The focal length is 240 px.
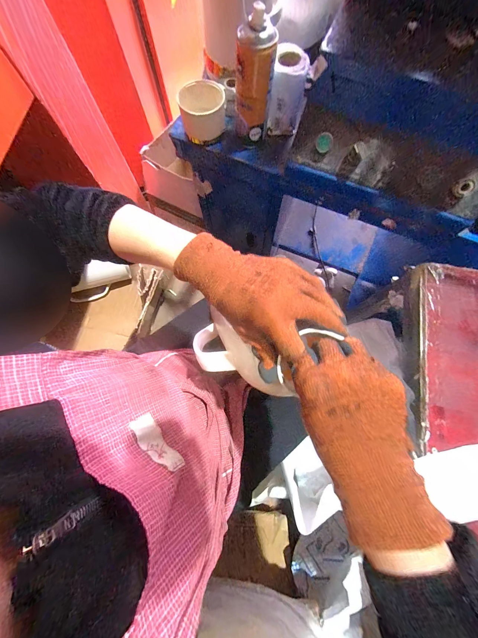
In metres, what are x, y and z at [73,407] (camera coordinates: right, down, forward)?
(-0.129, 0.069, 0.191)

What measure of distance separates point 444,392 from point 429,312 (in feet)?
0.41

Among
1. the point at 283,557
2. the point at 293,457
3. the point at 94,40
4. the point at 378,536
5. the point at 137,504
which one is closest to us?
the point at 378,536

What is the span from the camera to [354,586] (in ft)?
1.34

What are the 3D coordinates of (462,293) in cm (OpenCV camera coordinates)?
(37.5, -4.3, 40.9)

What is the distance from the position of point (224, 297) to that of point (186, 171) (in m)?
0.94

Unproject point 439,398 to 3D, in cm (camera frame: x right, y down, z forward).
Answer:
(30.1, 11.9, 36.7)

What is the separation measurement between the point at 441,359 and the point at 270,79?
530mm

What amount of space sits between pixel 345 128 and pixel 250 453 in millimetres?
573

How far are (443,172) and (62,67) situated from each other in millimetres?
741

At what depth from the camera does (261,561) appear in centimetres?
58.8

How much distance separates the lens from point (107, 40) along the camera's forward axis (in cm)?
73.4

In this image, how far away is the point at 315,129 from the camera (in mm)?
425

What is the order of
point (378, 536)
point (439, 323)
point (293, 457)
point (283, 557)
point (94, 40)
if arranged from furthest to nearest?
1. point (94, 40)
2. point (283, 557)
3. point (293, 457)
4. point (439, 323)
5. point (378, 536)

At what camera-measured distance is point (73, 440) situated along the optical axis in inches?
7.24

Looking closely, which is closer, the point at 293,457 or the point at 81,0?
the point at 293,457

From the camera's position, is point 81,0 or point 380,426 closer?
point 380,426

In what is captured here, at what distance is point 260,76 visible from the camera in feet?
1.30

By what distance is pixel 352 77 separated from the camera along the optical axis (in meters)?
0.37

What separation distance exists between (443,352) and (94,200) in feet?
1.69

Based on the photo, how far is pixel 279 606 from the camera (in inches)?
14.51

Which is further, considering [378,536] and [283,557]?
[283,557]

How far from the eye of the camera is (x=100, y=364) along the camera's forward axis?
236 millimetres
